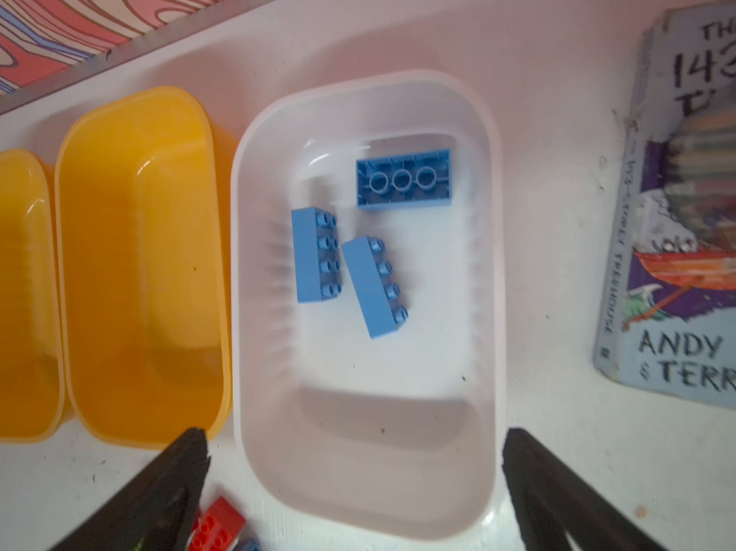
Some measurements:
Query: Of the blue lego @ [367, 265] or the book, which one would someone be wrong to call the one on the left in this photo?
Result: The book.
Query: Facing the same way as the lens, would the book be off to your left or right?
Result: Right.
